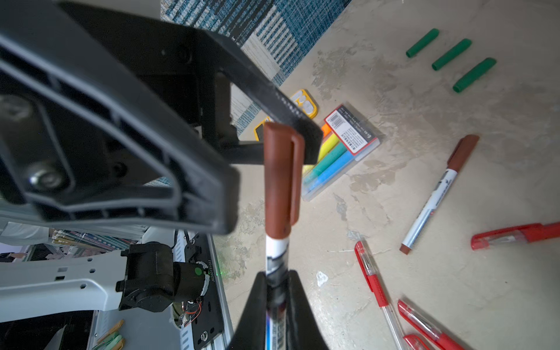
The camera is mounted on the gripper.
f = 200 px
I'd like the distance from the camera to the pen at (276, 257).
0.083 m.
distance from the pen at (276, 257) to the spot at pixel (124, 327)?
0.691 m.
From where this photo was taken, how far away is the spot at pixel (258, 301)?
0.074 m.
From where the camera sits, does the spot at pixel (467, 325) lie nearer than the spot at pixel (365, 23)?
Yes.
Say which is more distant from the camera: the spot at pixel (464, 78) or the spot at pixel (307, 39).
The spot at pixel (307, 39).
